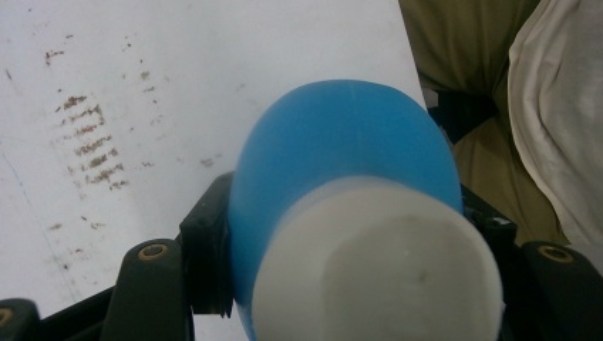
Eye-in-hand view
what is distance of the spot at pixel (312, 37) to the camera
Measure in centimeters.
21.7 centimeters or so.
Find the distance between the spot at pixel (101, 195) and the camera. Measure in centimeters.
Maybe 22.9 centimeters.
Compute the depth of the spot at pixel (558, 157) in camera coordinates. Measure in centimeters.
I'd say 32.5 centimeters.
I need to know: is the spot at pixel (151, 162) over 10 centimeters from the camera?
yep
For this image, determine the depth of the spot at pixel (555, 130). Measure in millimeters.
I'd say 318 millimeters.
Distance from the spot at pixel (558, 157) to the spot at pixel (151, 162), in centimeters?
Somewhere around 39.6 centimeters.
